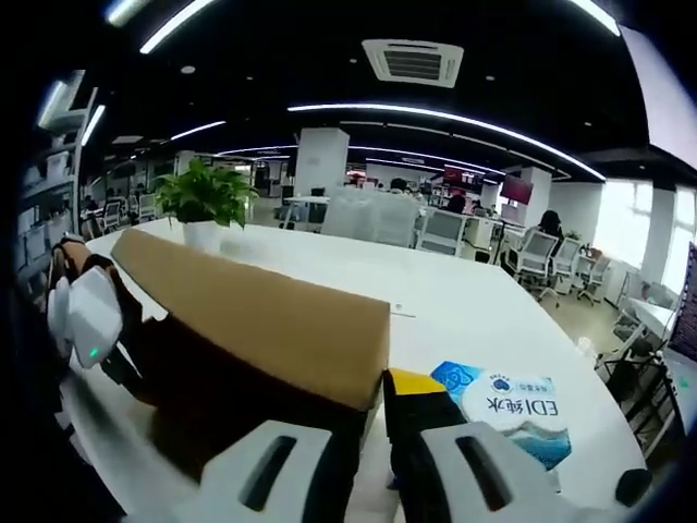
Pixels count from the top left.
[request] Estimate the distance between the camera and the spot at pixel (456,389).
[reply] 157 millimeters
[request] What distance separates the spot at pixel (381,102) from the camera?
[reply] 3206 millimeters
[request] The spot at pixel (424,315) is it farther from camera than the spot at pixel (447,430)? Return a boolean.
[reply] true
